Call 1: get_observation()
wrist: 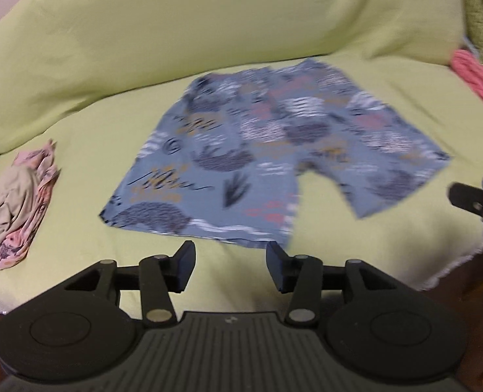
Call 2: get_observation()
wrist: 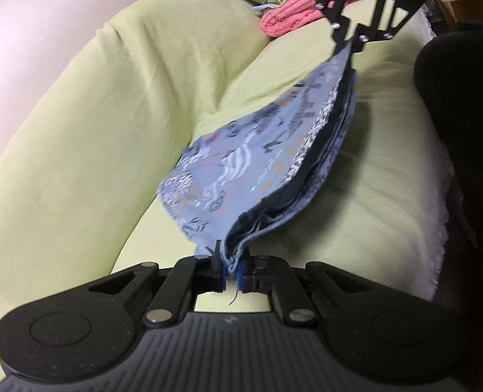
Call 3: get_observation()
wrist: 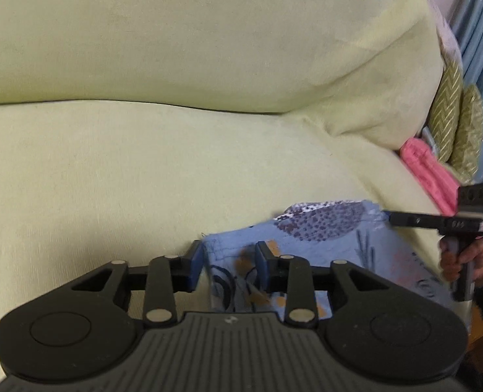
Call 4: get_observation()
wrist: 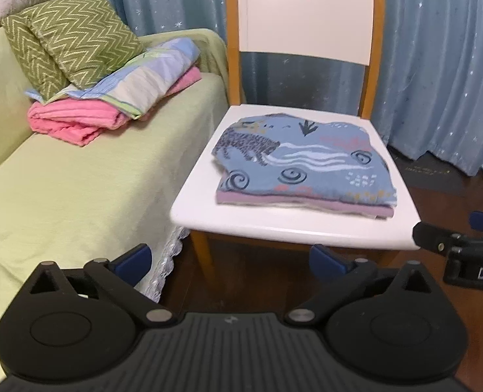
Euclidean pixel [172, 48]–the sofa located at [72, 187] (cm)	57.7
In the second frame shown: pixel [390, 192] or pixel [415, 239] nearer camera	pixel [415, 239]
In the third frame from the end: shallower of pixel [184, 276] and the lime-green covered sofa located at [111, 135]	pixel [184, 276]
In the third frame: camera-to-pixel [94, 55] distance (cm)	20.1
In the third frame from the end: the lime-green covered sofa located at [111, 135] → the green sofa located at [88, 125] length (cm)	6.7
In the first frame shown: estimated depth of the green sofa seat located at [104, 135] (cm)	50.0
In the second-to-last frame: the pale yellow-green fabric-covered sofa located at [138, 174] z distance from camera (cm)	20.7
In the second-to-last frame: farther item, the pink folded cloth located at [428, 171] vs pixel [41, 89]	pink folded cloth located at [428, 171]
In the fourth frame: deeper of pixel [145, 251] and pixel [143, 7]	pixel [143, 7]
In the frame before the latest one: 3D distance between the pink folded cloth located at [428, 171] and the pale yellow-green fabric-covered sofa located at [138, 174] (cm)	83.0
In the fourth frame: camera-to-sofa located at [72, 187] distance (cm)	41.2
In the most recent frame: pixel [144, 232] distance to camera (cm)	47.5
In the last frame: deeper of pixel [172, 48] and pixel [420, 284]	pixel [172, 48]
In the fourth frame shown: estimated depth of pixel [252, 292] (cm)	69.7
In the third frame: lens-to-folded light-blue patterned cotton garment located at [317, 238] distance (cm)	18.5
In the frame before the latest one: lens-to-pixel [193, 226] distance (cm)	19.3
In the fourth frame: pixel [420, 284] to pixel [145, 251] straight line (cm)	13.5
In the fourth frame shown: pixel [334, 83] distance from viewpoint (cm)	95.1
